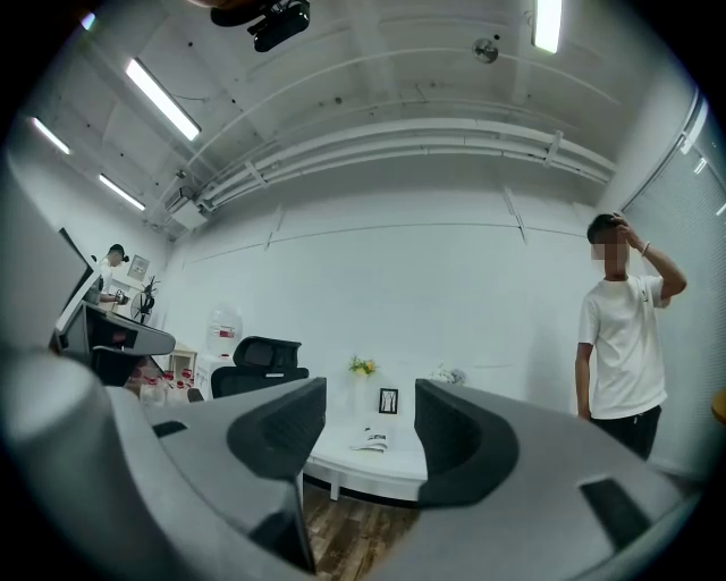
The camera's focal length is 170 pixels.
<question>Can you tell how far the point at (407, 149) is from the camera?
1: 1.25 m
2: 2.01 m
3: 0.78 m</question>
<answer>1</answer>
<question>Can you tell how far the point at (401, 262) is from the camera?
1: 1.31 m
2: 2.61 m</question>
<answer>1</answer>
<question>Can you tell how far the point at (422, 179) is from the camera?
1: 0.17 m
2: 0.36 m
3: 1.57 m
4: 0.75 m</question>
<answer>3</answer>
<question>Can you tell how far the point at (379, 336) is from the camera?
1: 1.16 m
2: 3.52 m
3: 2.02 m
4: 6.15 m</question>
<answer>1</answer>
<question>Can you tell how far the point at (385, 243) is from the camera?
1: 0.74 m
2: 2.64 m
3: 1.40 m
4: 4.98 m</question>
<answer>3</answer>
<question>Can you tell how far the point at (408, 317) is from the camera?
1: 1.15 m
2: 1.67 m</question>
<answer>1</answer>
